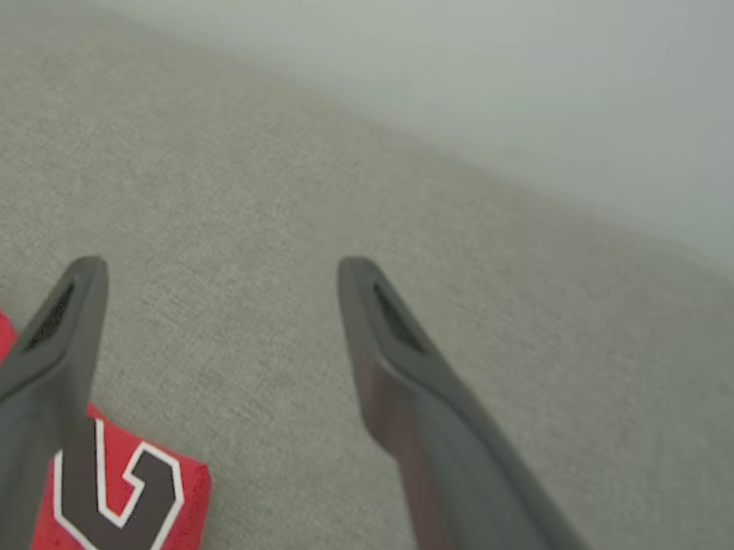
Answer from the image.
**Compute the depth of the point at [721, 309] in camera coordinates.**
The point at [721, 309] sits about 427 mm away.

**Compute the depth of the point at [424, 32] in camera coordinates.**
The point at [424, 32] sits about 577 mm away.

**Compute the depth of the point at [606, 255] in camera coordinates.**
The point at [606, 255] sits about 425 mm away.

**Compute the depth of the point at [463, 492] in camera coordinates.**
The point at [463, 492] sits about 74 mm away.

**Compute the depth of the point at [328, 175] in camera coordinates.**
The point at [328, 175] sits about 389 mm away.

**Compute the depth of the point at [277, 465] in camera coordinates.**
The point at [277, 465] sits about 257 mm away.

